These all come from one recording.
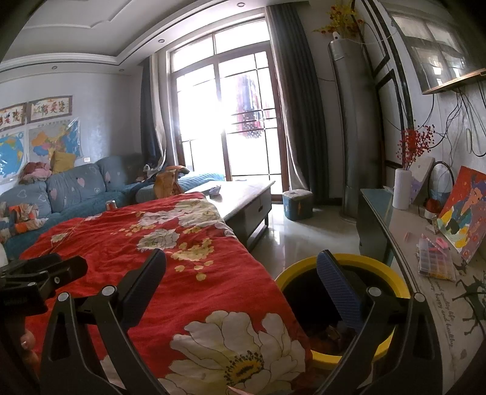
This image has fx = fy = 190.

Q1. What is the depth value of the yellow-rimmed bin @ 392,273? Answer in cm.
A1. 26

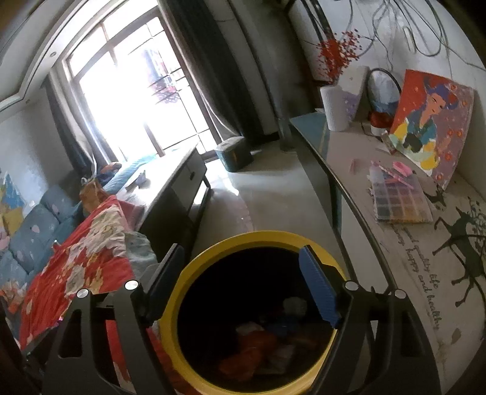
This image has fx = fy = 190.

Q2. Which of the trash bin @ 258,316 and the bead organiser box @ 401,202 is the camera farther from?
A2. trash bin

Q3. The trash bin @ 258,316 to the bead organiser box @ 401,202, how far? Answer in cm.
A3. 41

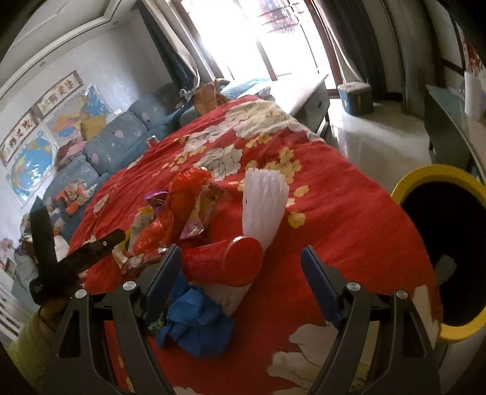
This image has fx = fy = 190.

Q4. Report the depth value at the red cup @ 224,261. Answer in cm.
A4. 10

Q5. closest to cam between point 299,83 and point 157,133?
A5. point 299,83

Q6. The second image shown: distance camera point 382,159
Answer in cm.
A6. 44

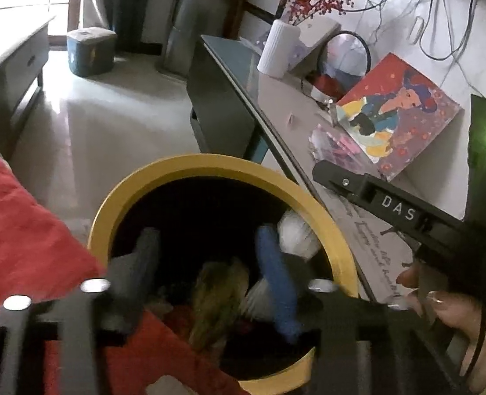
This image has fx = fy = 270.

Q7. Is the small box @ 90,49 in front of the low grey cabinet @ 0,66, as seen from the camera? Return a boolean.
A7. false

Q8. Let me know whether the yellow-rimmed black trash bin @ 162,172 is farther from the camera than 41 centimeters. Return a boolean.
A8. false

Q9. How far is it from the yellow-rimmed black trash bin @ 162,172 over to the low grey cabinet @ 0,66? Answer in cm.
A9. 77

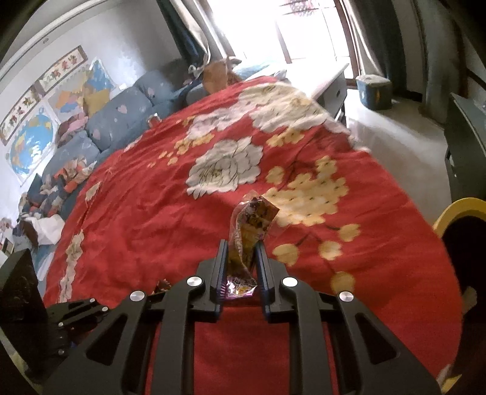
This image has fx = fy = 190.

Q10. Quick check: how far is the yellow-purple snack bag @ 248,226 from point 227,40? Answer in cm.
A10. 279

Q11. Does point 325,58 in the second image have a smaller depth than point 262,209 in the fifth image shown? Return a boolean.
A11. false

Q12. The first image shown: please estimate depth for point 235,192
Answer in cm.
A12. 142

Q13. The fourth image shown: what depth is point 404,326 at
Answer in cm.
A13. 7

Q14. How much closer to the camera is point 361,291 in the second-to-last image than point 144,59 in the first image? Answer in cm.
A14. 187

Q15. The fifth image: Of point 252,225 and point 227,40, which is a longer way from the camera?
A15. point 227,40

